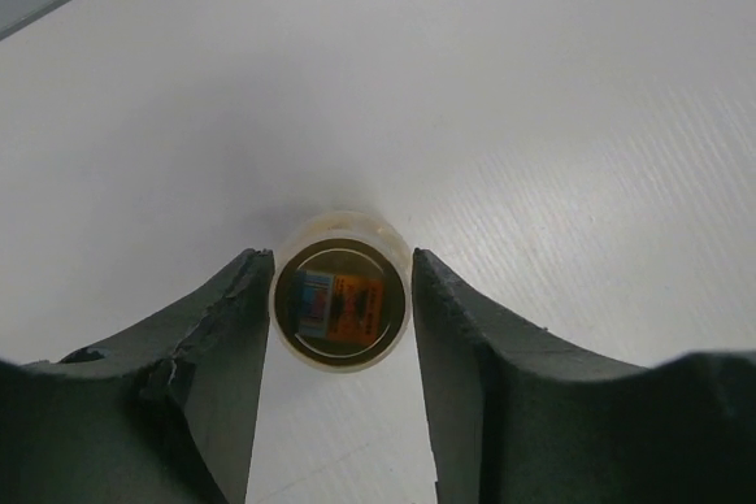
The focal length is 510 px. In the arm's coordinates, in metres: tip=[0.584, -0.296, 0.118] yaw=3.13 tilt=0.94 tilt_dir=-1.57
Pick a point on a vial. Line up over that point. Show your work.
Vial: pixel (338, 302)
Spot straight below the gripper: (341, 259)
Error right in the image ~ -0.001 m
Error up in the image ~ -0.012 m
Image right, in the arm's axes = (cos(yaw), sin(yaw)) = (cos(3.13), sin(3.13)) = (-1.000, 0.012)
Image up, in the arm's axes = (-sin(yaw), cos(yaw)) = (-0.012, -1.000)
Move = error right * image right + error up * image up = -0.001 * (-1.000, 0.012) + (-0.012) * (-0.012, -1.000) = (0.001, 0.012) m
New position = tip + move = (0.584, -0.296) + (0.001, 0.012) = (0.585, -0.284) m
Distance to move = sqrt(0.001**2 + 0.012**2) = 0.012 m
Lined up before the move (within 0.02 m)? 0.012 < 0.02, so yes
